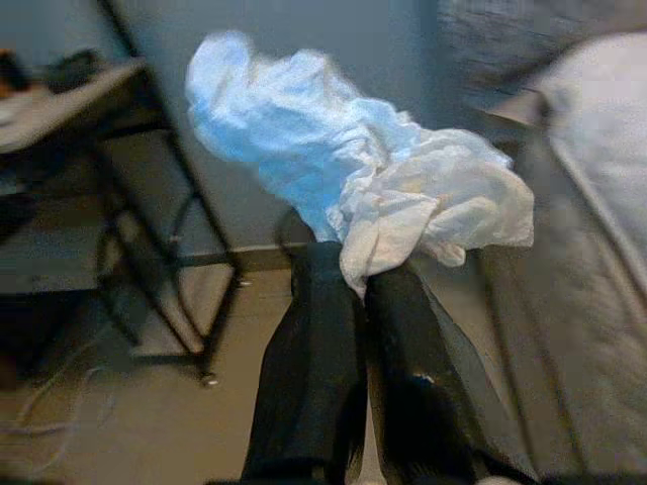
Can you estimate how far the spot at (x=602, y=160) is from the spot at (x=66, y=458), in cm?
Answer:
120.1 cm
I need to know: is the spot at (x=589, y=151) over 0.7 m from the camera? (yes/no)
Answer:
no
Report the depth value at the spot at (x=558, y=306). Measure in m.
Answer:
0.565 m
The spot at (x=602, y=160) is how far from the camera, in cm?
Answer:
46.6 cm
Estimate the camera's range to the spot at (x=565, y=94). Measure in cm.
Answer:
54.6 cm
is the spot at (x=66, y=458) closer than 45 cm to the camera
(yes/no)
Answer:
no
